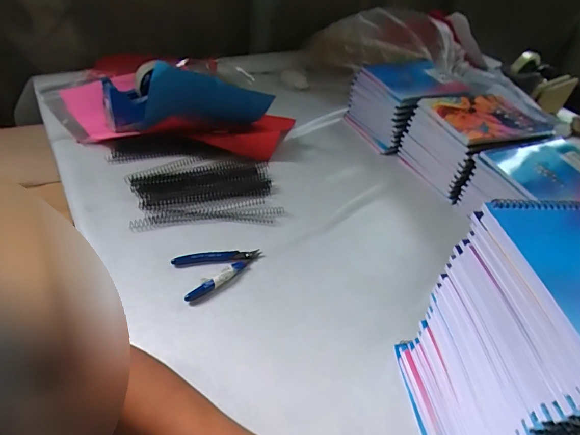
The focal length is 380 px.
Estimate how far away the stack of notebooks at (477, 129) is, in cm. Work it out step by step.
Edge pixels: (399, 155), (555, 123)
Physical size across the view ≈ 30.9 cm
Size in pixels = √((555 − 399)² + (155 − 123)²) = 159 px
Distance from the camera = focal length × physical size ÷ size in pixels = 380 × 30.9 ÷ 159 = 73.8 cm
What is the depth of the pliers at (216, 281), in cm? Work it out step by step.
Edge pixels: (171, 263), (260, 252)
Physical size across the view ≈ 12.2 cm
Size in pixels = √((260 − 171)² + (263 − 252)²) = 90 px
Distance from the camera = focal length × physical size ÷ size in pixels = 380 × 12.2 ÷ 90 = 51.5 cm
